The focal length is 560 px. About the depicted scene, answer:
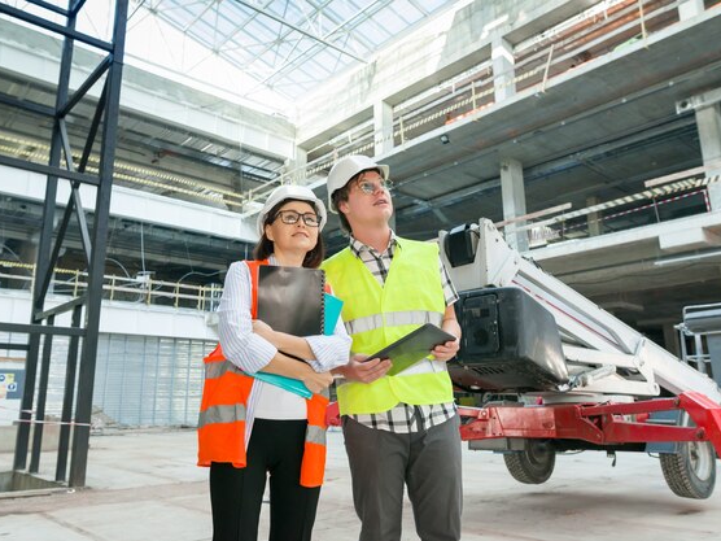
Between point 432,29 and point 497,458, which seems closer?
point 497,458

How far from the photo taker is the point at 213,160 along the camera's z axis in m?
24.1

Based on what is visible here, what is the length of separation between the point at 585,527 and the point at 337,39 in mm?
20257

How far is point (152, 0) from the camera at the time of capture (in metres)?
20.7

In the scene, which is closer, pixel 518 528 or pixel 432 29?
pixel 518 528

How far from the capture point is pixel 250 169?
2509 centimetres

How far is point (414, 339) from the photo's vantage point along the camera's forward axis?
1637mm

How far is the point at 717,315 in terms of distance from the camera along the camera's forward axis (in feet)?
21.3

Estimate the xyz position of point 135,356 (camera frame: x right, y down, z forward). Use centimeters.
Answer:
(-747, 284, 1856)

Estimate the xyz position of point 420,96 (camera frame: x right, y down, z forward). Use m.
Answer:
(2.21, -6.35, 20.26)

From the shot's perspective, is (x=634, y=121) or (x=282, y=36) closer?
(x=634, y=121)

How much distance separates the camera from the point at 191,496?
5968 millimetres

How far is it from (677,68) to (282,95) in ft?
53.6

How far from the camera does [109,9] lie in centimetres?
1951

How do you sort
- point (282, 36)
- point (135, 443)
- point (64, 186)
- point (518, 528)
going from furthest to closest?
point (282, 36)
point (64, 186)
point (135, 443)
point (518, 528)

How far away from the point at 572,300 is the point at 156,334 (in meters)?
16.3

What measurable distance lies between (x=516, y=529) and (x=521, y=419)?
3.01ft

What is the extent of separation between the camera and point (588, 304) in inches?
199

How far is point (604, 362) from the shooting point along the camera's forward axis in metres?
4.71

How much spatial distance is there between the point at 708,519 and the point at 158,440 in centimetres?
1290

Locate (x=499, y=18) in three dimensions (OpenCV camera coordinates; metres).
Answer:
(4.40, -7.94, 17.46)

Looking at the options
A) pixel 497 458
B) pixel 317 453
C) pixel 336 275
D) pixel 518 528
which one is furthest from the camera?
pixel 497 458

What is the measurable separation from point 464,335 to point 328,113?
821 inches
